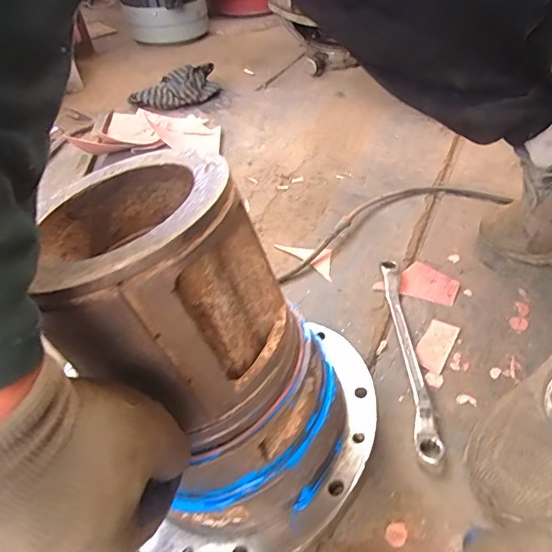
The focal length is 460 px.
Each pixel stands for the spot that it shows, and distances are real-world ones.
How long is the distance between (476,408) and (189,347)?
0.326 m

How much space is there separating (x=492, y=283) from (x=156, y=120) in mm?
713

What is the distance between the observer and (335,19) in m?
0.500

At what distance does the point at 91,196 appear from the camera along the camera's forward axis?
1.141ft

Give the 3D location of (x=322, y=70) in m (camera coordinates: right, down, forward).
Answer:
(0.118, -0.530, 1.130)

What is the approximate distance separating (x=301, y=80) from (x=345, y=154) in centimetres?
40.0

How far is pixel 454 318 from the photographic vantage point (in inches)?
21.45

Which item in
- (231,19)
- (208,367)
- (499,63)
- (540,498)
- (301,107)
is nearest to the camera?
(208,367)

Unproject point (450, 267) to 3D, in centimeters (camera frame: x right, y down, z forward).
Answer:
(23.7, -1.1, 60.1)

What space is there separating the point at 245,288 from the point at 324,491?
6.96 inches

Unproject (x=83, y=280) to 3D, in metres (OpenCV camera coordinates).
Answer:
(-0.097, 0.001, 0.249)

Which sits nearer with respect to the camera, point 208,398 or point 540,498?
point 208,398

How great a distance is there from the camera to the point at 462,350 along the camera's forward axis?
0.513 metres

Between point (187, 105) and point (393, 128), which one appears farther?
point (187, 105)

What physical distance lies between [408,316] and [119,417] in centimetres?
39.5

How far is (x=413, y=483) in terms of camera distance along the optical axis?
430 mm

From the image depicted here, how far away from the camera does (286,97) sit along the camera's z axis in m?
1.054

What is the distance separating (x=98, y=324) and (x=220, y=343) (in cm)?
9.4

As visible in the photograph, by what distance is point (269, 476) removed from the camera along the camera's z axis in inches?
14.23

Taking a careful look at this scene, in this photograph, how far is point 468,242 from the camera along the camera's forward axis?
62.9cm

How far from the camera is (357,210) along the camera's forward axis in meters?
0.683

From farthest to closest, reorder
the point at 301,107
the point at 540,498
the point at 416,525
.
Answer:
the point at 301,107, the point at 416,525, the point at 540,498

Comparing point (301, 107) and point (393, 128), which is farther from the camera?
point (301, 107)
